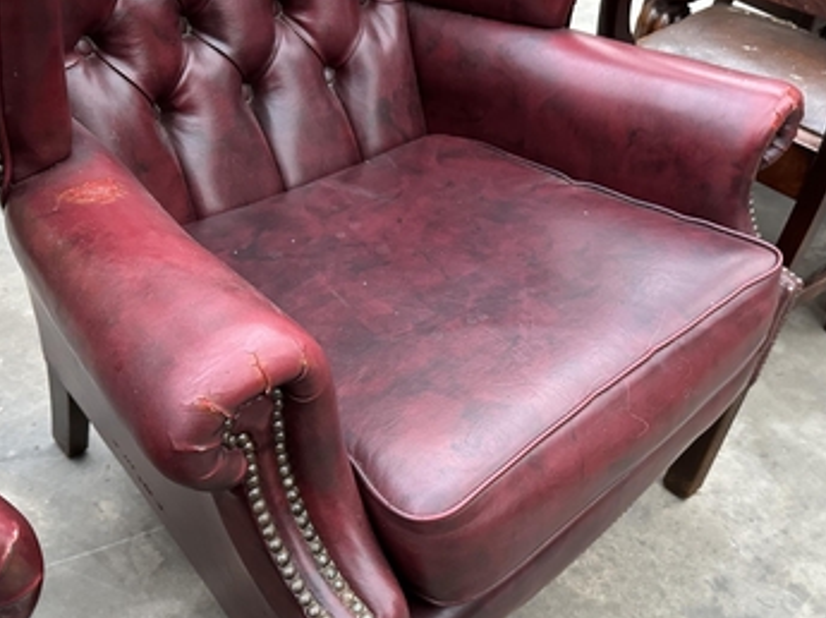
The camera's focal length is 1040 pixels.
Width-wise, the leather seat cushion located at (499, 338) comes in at 0.581 m.
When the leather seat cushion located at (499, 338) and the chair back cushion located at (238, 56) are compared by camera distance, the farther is the chair back cushion.
